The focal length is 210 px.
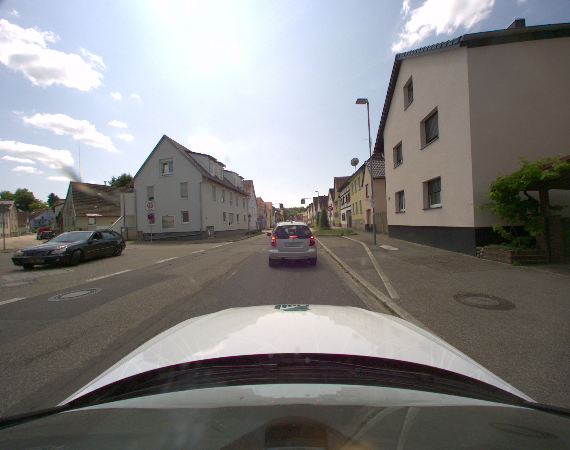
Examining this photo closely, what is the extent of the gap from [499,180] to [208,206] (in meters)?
22.6

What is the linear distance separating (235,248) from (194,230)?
10.7m

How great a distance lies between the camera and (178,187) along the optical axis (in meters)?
22.7

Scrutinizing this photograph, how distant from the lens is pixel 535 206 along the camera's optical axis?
241 inches

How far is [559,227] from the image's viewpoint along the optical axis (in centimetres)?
581

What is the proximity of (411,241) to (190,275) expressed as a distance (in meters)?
10.9

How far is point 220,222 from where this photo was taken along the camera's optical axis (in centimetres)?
2616

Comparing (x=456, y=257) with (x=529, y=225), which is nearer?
(x=529, y=225)

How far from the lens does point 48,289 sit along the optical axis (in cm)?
539

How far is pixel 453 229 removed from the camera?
794 cm

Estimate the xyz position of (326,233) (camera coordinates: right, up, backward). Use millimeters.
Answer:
(3945, -1050, -22166)

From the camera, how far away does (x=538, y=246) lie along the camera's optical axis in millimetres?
5885

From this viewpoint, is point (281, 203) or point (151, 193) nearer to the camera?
point (151, 193)

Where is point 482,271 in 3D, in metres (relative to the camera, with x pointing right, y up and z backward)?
(4.74, -1.16, -5.22)

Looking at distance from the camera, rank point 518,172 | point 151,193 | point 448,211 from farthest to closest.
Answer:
1. point 151,193
2. point 448,211
3. point 518,172

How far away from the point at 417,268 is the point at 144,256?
39.5 ft

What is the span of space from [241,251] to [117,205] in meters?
40.1

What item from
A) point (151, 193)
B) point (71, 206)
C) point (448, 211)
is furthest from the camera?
point (71, 206)

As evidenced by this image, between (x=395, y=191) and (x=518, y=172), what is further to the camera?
(x=395, y=191)

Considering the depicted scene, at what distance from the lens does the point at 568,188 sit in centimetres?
658

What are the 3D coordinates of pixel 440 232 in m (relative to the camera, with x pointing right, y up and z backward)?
(6.26, -0.34, -8.80)

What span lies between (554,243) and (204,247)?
1624 cm

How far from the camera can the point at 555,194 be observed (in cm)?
664
